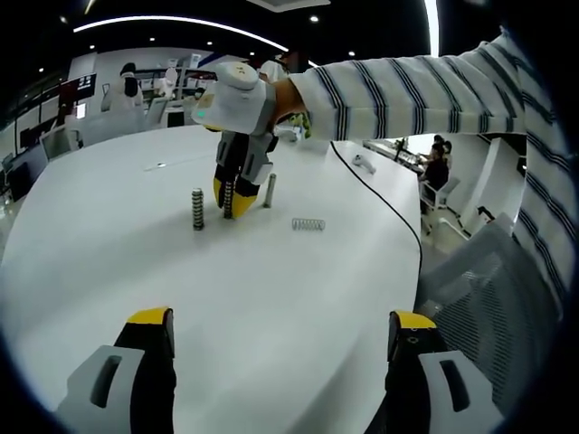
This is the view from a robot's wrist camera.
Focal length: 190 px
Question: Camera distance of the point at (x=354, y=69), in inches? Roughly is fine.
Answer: 6 inches

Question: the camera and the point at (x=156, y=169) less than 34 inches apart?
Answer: Yes

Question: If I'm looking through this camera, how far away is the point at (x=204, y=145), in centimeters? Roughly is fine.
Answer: 59 centimeters

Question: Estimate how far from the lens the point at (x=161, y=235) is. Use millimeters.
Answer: 215 millimeters

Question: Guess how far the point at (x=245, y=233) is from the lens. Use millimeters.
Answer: 259 millimeters

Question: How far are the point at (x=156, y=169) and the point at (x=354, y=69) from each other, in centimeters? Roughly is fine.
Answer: 44 centimeters

